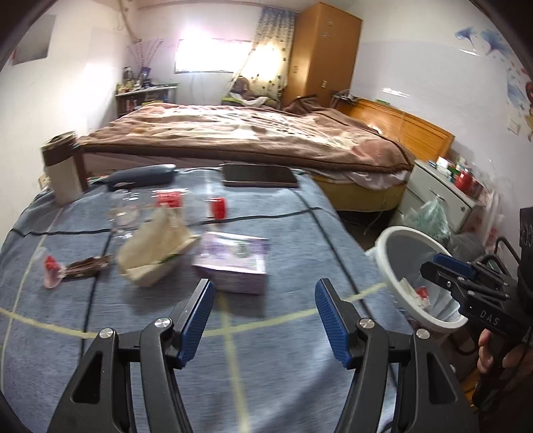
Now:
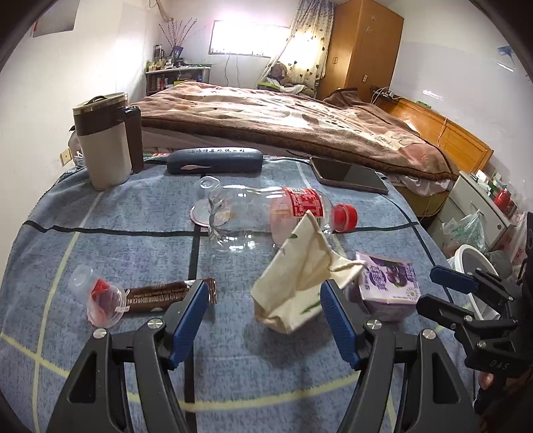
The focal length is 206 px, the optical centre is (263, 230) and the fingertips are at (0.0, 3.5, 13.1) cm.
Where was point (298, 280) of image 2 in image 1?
[155, 252]
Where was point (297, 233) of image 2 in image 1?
[151, 219]
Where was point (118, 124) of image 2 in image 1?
[69, 157]
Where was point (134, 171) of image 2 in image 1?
[84, 191]
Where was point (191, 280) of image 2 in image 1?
[98, 256]
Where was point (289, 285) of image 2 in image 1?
[146, 254]
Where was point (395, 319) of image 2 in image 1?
[251, 291]
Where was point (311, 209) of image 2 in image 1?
[169, 202]
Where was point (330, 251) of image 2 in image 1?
[176, 231]
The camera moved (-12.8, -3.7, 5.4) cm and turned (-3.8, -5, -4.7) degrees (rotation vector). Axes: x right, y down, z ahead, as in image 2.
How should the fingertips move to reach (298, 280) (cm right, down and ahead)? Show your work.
In image 1: (155, 252)
Lens distortion: too large to triangulate
Depth: about 14.4 cm
Right of the camera = (x - centre x) * depth / focal length = (298 - 263) * 14.4 / 206 = 2.4 cm
Down from the camera = (y - centre y) * depth / focal length = (280 - 230) * 14.4 / 206 = 3.5 cm
Offset = (right, down, depth) - fingertips = (2.4, 3.5, 14.4) - (0.0, 3.5, 13.1) = (2.4, 0.0, 1.3) cm
Between the fingers? maybe
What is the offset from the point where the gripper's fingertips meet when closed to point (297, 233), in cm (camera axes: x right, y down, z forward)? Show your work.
In image 1: (151, 219)
Lens distortion: too large to triangulate
Depth: about 15.3 cm
Right of the camera = (x - centre x) * depth / focal length = (297 - 263) * 15.3 / 206 = 2.5 cm
Down from the camera = (y - centre y) * depth / focal length = (233 - 230) * 15.3 / 206 = 0.2 cm
Offset = (right, down, depth) - fingertips = (2.5, 0.2, 15.3) - (0.0, 3.5, 13.1) = (2.5, -3.3, 2.2) cm
Between the fingers? no
